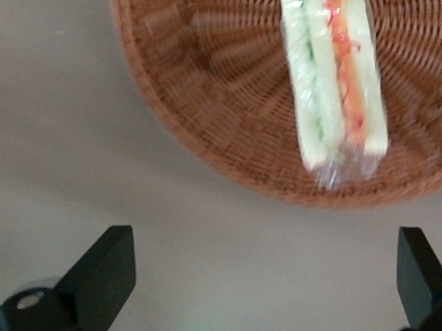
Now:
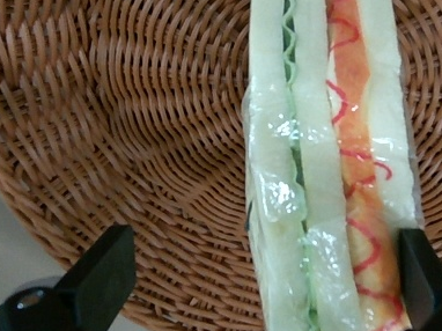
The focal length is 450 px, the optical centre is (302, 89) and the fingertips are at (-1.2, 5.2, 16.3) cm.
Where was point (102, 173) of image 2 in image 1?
[210, 101]
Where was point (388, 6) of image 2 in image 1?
out of view
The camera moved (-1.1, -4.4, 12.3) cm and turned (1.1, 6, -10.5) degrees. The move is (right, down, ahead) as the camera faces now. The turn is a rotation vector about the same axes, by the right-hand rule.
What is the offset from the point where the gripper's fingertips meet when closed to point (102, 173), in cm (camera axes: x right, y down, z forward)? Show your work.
Same point in image 1: (210, 101)
Lens distortion: small
Without the rotation = (210, 101) rotated by (-1.1, -6, 10.5) degrees = (158, 88)
Parallax in y = 88 − 173 = -85 px
Pixels from centre = 88 − 89 = -1 px
Depth = (focal length × move down − pixels from centre × move ahead) ÷ parallax = (450 × (-4.4) − (-1) × 12.3) ÷ (-85) = (-1980 − (-12.3)) ÷ (-85) = -1967.7 ÷ (-85) = 23.1 cm
Right of the camera = (x − centre x) × depth ÷ focal length = (102 − 302) × 23.1 ÷ 450 = -10.3 cm
Down from the camera = (y − centre y) × depth ÷ focal length = (173 − 89) × 23.1 ÷ 450 = 4.3 cm
From the fingertips = (right, down, depth) − fingertips = (-10.3, 4.3, 23.1) − (-1.2, 5.2, 16.3) = (-9.1, -0.9, 6.8) cm
Would the fingertips close on that exact spot? no
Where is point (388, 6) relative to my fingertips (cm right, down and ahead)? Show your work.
Same point in image 1: out of view, so can't triangulate
Depth by eye ≈ 15.0 cm
Right of the camera = (x − centre x) × depth ÷ focal length = (388 − 302) × 15.0 ÷ 450 = 2.9 cm
Down from the camera = (y − centre y) × depth ÷ focal length = (6 − 89) × 15.0 ÷ 450 = -2.8 cm
From the fingertips = (right, down, depth) − fingertips = (2.9, -2.8, 15.0) − (-1.2, 5.2, 16.3) = (4.1, -8.0, -1.3) cm
Would the fingertips close on that exact spot? no
